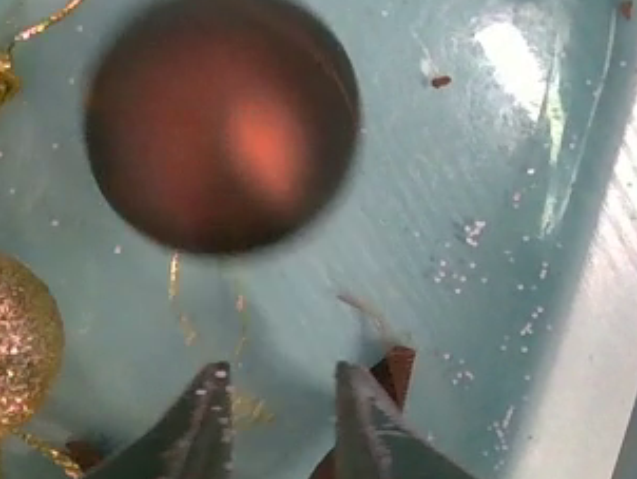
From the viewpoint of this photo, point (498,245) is 18.0 cm away.
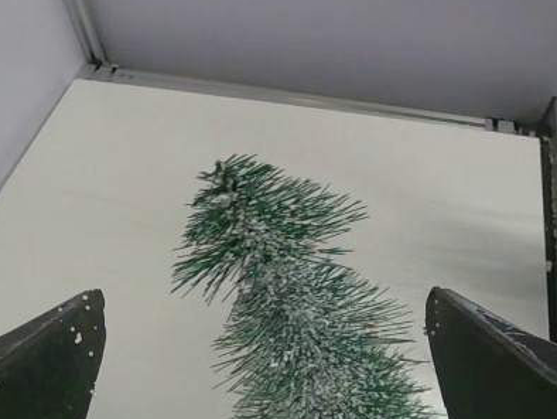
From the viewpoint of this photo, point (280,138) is 78.4 cm away.
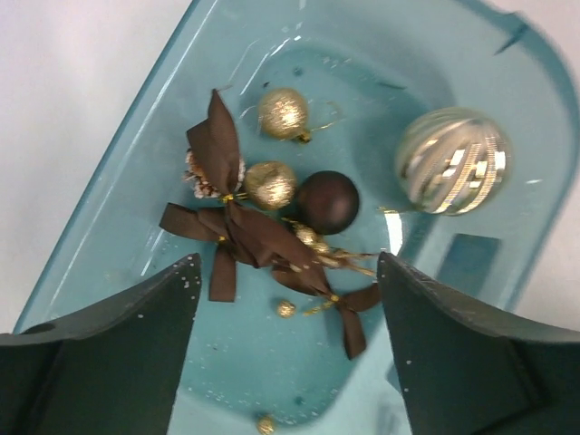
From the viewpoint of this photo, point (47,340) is 6.2 cm away.
